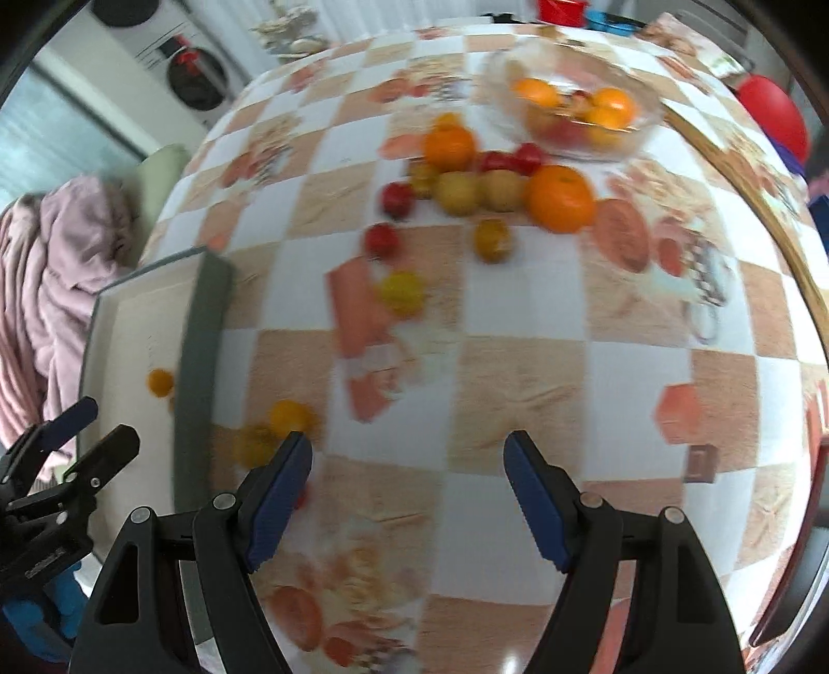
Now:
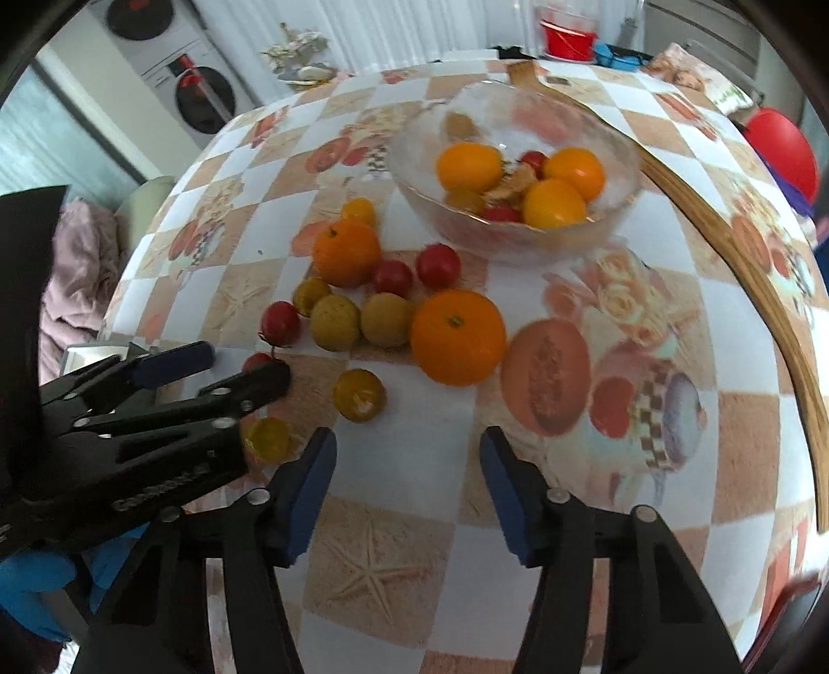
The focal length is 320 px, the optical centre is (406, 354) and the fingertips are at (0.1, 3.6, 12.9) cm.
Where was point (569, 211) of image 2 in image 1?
[618, 125]
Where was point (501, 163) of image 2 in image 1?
[557, 95]
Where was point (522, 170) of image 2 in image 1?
[574, 100]
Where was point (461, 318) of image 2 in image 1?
[570, 179]
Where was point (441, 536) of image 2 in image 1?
[579, 354]
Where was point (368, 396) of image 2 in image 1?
[502, 240]
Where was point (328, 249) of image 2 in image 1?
[440, 142]
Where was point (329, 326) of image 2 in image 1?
[458, 191]
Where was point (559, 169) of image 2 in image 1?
[600, 102]
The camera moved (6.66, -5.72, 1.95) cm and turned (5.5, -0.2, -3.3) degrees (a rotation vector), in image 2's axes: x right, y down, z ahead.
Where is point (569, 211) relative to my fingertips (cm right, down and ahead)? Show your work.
In image 1: (618, 125)
Lens distortion: too large to triangulate
Estimated depth ≈ 11.7 cm
Right of the camera ≈ 7.2 cm
Down from the camera ≈ -6.3 cm
Offset = (right, down, depth) - fingertips = (7.2, -6.3, 11.7) - (0.1, 3.6, 12.9) = (7.1, -9.9, -1.2) cm
If I closed now, would that point be between the fingertips? no
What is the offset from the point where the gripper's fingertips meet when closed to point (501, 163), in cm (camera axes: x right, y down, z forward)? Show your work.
In image 1: (557, 95)
Lens distortion: too large to triangulate
Estimated depth ≈ 14.4 cm
Right of the camera ≈ 5.1 cm
Down from the camera ≈ -10.3 cm
Offset = (right, down, depth) - fingertips = (5.1, -10.3, 14.4) - (0.1, 3.6, 12.9) = (5.0, -13.9, 1.5) cm
If I closed now, would that point be between the fingertips? no
